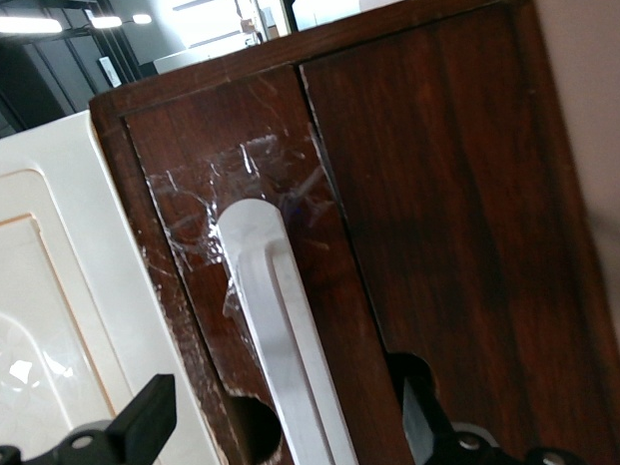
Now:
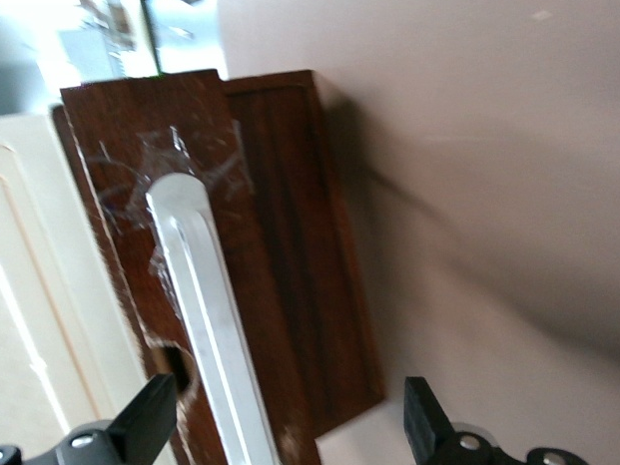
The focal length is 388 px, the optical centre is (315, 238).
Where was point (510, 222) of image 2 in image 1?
out of view
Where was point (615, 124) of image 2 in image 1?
out of view
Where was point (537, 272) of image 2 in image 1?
out of view
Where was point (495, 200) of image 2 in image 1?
out of view
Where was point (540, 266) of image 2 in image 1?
out of view
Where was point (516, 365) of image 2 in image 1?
out of view
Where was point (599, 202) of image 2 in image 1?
out of view
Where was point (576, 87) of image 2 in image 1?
out of view
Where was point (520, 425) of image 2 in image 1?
out of view
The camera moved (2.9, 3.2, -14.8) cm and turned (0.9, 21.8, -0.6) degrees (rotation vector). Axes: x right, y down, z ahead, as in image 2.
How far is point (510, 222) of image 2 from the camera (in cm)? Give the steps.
In image 1: out of view, so can't triangulate
Depth: about 21.1 cm
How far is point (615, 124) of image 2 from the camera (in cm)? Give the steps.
In image 1: out of view, so can't triangulate
Depth: about 15.1 cm
